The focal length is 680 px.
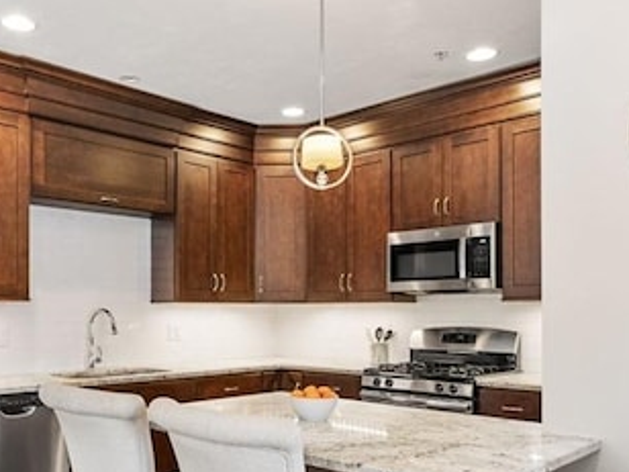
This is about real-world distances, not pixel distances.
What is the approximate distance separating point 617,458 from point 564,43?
52.2 inches

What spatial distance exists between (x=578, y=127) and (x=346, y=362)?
3.19 metres

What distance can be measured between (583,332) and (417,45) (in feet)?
6.45

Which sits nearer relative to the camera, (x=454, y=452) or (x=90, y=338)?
(x=454, y=452)

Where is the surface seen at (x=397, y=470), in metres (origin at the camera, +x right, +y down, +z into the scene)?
(0.21, 0.60, 1.72)

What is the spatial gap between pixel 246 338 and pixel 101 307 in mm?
1399

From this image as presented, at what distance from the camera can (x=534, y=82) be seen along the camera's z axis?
13.6 feet

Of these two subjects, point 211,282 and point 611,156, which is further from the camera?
point 211,282

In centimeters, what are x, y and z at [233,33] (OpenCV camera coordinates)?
(-41, -98, 344)

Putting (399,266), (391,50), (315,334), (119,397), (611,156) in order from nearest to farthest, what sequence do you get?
(119,397) < (611,156) < (391,50) < (399,266) < (315,334)

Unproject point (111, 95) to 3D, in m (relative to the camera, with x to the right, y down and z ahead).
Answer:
(-1.26, -0.86, 4.19)

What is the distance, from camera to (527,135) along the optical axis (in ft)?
13.6

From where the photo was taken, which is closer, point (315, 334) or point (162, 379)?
point (162, 379)

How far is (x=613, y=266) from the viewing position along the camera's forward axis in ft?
7.25

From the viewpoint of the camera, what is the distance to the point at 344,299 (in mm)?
4898

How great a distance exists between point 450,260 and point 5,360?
2784 millimetres

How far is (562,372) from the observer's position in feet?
7.51

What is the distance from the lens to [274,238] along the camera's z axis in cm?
515

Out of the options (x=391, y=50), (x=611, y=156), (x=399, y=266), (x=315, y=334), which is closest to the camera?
(x=611, y=156)

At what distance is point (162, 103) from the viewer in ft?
14.7

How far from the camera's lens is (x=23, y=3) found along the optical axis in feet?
9.93

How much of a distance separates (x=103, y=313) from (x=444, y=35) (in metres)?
2.70

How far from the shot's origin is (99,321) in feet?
14.6
